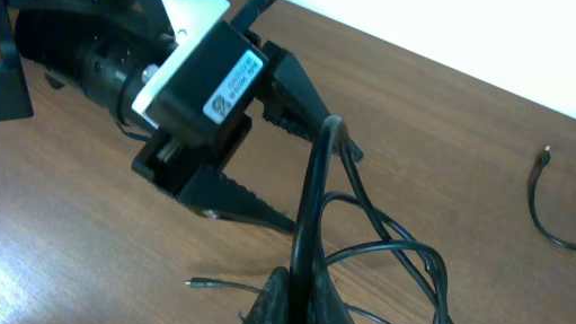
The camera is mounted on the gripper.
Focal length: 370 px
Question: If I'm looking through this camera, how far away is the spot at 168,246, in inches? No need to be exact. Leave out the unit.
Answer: 21

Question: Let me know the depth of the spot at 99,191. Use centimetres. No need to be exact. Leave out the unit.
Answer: 56

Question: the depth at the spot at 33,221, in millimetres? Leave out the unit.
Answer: 548

